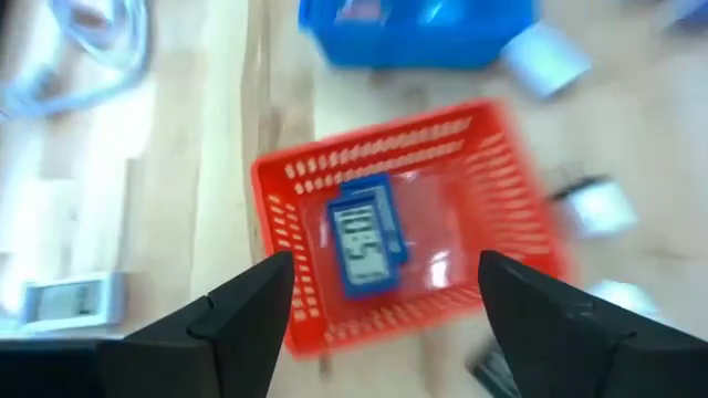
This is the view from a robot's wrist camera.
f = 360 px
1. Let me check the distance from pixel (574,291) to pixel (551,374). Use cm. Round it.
2 cm.
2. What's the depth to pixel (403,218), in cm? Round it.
25 cm.
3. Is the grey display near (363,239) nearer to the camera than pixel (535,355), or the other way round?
Pixel (535,355).
